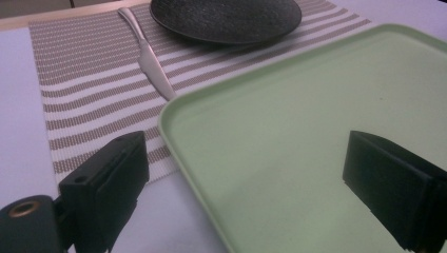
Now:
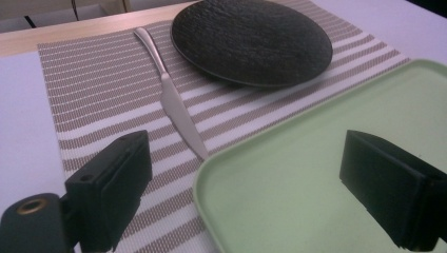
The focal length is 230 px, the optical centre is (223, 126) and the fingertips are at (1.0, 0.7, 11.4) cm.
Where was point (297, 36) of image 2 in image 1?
[271, 9]
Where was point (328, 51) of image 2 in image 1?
[298, 17]
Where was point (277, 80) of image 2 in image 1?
[248, 40]
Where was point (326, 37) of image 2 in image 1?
[297, 7]
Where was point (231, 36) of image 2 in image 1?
[208, 11]
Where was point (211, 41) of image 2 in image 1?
[188, 15]
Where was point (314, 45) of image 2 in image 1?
[285, 14]
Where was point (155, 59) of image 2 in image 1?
[135, 30]
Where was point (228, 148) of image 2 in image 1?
[195, 89]
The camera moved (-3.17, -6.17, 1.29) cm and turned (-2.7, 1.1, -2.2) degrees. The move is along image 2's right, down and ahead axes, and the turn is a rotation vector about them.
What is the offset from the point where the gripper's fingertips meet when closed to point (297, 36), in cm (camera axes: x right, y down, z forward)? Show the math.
In image 1: (271, 9)
Lens distortion: small
Corrected for the turn = (271, 9) rotated by (2.7, -1.1, 2.2) degrees = (272, -3)
Shift in y = -3 - 36 = -39 px
Pixels from centre = -3 - 126 = -129 px
Depth = (focal length · move down - pixels from centre · move ahead) / shift = (230 · (-6.17) - (-129) · 1.29) / (-39) = (-1419.1 - (-166.41)) / (-39) = -1252.69 / (-39) = 32.1 cm
Right of the camera ≈ 10.4 cm
Down from the camera ≈ -12.7 cm
From the fingertips = (right, down, depth) - fingertips = (10.4, -12.7, 32.1) - (1.0, 0.7, 11.4) = (9.4, -13.4, 20.7) cm
Between the fingers? no
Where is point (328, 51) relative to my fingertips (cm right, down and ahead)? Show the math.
In image 1: (298, 17)
Lens distortion: small
Corrected for the turn = (298, 17) rotated by (2.7, -1.1, 2.2) degrees = (299, 7)
Shift in y = 7 - 51 = -44 px
Pixels from centre = 7 - 126 = -119 px
Depth = (focal length · move down - pixels from centre · move ahead) / shift = (230 · (-6.17) - (-119) · 1.29) / (-44) = (-1419.1 - (-153.51)) / (-44) = -1265.59 / (-44) = 28.8 cm
Right of the camera ≈ 13.3 cm
Down from the camera ≈ -9.6 cm
From the fingertips = (right, down, depth) - fingertips = (13.3, -9.6, 28.8) - (1.0, 0.7, 11.4) = (12.3, -10.3, 17.4) cm
Between the fingers? no
